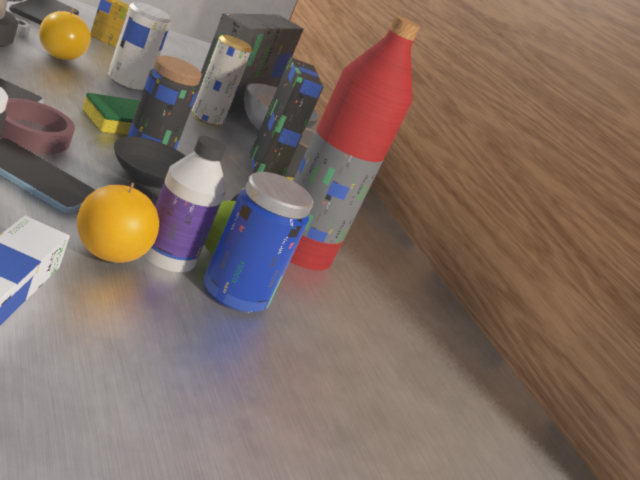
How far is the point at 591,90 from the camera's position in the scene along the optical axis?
3.176ft

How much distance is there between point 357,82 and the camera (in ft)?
2.99

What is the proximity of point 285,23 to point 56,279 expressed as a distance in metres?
0.80

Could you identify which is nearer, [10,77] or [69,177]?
[69,177]

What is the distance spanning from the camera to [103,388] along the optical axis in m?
0.67

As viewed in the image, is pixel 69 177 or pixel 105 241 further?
pixel 69 177

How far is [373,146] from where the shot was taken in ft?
3.08

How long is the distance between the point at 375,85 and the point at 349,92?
3.1 centimetres

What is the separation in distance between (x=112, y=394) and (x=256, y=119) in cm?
74.1

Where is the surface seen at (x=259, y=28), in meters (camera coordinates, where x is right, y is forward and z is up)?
(-0.097, 1.310, 0.337)

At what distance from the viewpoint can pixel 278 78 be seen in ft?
4.84

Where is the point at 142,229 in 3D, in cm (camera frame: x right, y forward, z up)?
(-17.4, 80.6, 1.0)

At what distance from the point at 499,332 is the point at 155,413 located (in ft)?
1.67

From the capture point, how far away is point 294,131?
115.0 cm

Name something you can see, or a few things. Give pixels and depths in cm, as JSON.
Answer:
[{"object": "can", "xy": [221, 80], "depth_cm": 125.6}, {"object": "jar", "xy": [166, 101], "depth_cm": 105.3}]

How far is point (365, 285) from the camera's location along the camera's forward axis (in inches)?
40.60

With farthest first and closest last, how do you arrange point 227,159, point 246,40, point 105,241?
point 246,40
point 227,159
point 105,241

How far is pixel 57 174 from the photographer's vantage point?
93.0 centimetres
